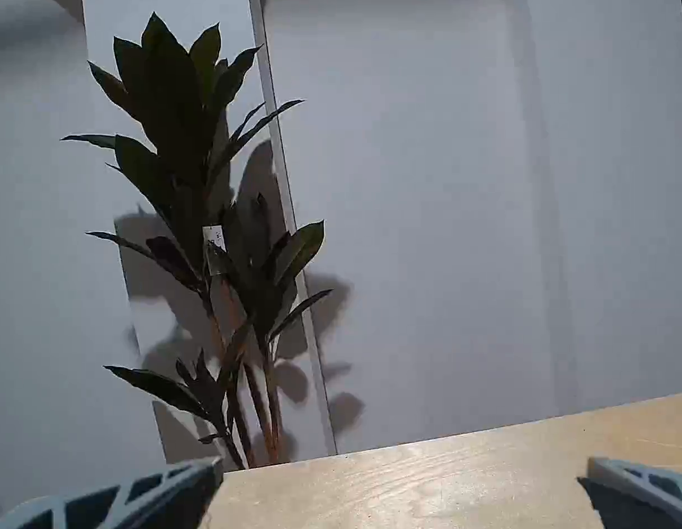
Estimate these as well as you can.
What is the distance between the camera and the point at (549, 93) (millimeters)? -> Roughly 1541 mm from the viewpoint.
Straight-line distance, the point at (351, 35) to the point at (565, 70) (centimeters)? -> Somewhere around 67.8 cm.
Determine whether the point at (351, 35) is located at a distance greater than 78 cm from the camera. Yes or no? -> yes
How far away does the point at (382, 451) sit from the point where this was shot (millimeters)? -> Looks like 483 mm.
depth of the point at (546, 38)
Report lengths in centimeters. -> Approximately 153.4 cm.
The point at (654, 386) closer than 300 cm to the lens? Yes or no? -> yes
